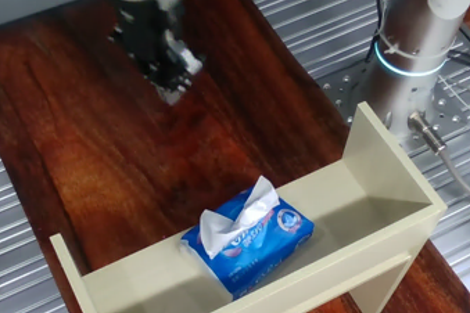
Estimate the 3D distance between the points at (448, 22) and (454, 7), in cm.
3.3
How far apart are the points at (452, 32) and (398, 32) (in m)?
0.084
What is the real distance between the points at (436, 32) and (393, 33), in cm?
7.0
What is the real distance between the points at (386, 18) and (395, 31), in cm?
3.2
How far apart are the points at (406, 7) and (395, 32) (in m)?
0.051
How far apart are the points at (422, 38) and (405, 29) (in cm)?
2.9
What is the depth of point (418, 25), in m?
0.984
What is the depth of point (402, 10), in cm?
98.7
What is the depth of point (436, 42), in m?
1.010
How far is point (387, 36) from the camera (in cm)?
104.5
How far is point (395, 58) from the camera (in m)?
1.059
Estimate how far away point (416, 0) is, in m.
0.953
